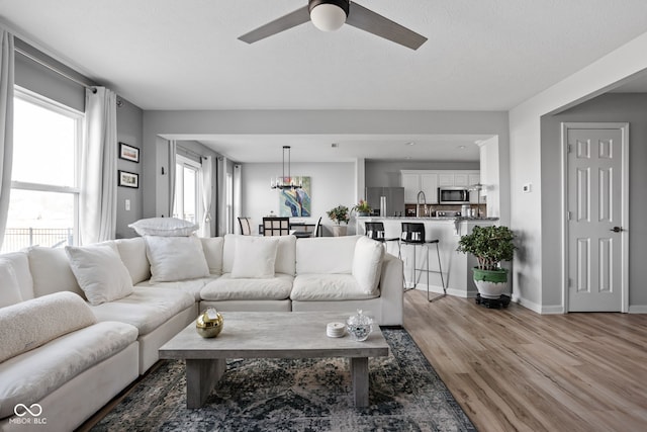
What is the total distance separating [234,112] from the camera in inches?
170

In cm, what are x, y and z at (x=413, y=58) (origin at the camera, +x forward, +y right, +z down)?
(289, 79, -138)

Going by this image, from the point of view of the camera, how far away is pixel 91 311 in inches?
83.2

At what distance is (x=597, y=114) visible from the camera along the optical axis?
12.3 feet

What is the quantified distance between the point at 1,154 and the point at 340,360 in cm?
281

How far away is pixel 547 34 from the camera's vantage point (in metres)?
2.51

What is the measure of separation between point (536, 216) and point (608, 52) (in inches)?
68.1

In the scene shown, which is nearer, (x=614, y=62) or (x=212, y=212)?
(x=614, y=62)

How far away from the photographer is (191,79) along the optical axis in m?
3.36

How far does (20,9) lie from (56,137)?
3.93 feet

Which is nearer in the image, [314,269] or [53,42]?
[53,42]

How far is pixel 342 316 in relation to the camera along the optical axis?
7.63ft

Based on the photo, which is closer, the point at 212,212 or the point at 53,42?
the point at 53,42

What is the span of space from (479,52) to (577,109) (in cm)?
184

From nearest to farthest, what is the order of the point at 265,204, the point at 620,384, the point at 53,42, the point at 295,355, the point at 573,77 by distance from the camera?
the point at 295,355 → the point at 620,384 → the point at 53,42 → the point at 573,77 → the point at 265,204

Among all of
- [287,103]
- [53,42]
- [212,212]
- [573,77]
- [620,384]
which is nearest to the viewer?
[620,384]

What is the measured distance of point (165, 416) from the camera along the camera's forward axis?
5.90ft

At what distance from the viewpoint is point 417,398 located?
77.5 inches

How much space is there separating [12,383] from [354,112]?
3.97 metres

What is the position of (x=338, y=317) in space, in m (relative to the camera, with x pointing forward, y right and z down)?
(2.31, 0.10, 0.70)

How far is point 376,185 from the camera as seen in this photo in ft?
28.0

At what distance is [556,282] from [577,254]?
396 millimetres

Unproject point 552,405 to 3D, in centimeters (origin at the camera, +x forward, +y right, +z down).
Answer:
(192, 132, 109)
